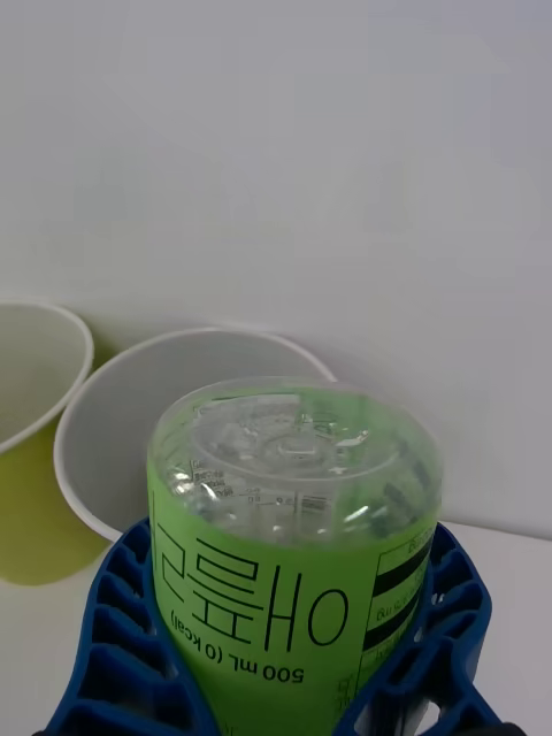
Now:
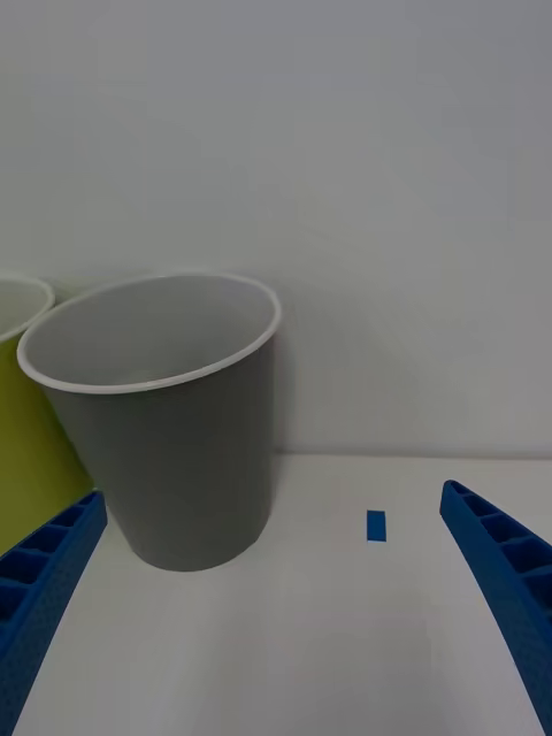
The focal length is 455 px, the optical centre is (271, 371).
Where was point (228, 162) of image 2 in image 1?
[316, 235]
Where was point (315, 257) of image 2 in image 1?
[401, 345]
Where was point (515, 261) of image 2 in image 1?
out of view
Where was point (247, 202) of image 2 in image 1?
[332, 279]
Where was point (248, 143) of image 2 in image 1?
[345, 217]
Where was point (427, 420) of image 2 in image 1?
[487, 502]
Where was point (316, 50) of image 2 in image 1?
[455, 123]
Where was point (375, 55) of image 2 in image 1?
[533, 141]
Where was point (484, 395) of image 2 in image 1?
out of view
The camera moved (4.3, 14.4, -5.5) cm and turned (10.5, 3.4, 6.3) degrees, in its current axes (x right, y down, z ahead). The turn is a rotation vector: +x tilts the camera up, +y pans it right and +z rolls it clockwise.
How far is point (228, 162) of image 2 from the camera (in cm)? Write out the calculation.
Same point in image 1: (316, 235)
Lens distortion: small
Without the rotation = (316, 235) rotated by (-10.5, -3.4, -6.3) degrees = (278, 320)
Parallax in y = 320 − 162 = 158 px
Pixels from centre = 320 − 371 = -51 px
Depth = (focal length × move down − pixels from centre × move ahead) ÷ parallax = (455 × 14.4 − (-51) × (-5.5)) ÷ 158 = (6552 − 280.5) ÷ 158 = 6271.5 ÷ 158 = 39.7 cm
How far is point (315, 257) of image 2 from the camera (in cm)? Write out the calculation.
Same point in image 1: (401, 345)
Lens distortion: small
Without the rotation = (401, 345) rotated by (-10.5, -3.4, -6.3) degrees = (374, 416)
Parallax in y = 416 − 257 = 159 px
Pixels from centre = 416 − 371 = 45 px
Depth = (focal length × move down − pixels from centre × move ahead) ÷ parallax = (455 × 14.4 − 45 × (-5.5)) ÷ 159 = (6552 − (-247.5)) ÷ 159 = 6799.5 ÷ 159 = 42.8 cm
